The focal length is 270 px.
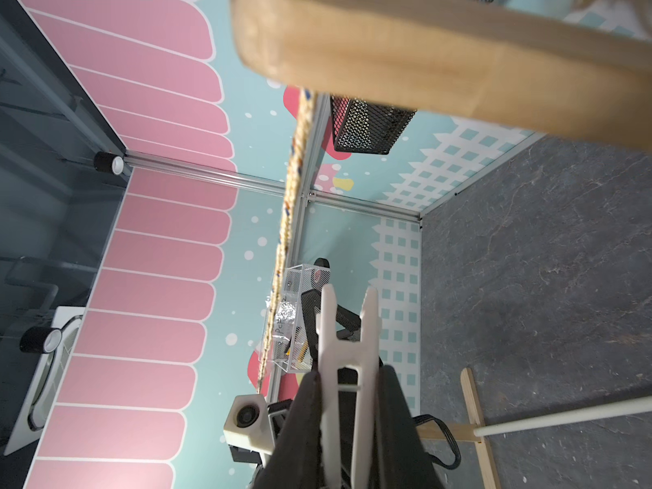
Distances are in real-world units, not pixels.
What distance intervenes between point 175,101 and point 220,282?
0.45 m

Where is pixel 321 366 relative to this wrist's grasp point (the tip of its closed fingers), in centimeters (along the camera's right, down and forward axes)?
(-0.8, -0.7, 0.3)

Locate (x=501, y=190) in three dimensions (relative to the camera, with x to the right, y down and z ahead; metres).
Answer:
(0.390, -0.111, 0.579)

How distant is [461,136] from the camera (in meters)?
0.59

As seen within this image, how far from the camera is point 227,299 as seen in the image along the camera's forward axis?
2.713 ft

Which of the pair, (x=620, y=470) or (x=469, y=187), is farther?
(x=469, y=187)

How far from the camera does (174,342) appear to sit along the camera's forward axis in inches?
30.79

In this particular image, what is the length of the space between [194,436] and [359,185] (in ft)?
2.58

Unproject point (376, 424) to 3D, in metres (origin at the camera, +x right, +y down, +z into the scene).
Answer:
(0.014, 0.047, 0.077)

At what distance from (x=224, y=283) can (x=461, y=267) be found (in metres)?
0.67

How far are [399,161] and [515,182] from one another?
27.6cm

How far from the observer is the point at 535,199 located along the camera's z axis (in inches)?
19.40

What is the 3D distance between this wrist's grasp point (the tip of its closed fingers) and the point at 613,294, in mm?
467

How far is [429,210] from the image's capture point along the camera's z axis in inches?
35.41

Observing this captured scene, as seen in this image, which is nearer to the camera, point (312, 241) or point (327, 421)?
point (327, 421)

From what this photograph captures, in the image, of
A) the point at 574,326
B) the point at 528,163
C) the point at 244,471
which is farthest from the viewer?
the point at 244,471

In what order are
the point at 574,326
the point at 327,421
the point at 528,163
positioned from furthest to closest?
the point at 528,163
the point at 574,326
the point at 327,421

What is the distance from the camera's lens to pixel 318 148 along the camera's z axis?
2.136ft

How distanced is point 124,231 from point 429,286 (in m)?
0.91

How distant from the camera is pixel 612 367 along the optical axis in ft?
1.13

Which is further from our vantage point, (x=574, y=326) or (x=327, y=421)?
(x=574, y=326)

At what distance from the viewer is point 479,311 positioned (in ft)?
1.95

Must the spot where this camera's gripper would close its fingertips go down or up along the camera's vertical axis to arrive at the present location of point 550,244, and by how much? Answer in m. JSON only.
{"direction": "up", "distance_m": 0.049}

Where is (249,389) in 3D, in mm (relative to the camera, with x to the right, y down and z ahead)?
(-209, 375, 785)

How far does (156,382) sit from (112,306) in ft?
0.74

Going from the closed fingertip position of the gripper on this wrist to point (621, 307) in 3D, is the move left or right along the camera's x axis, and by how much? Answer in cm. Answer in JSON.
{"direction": "right", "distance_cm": 38.9}

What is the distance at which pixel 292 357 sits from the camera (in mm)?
678
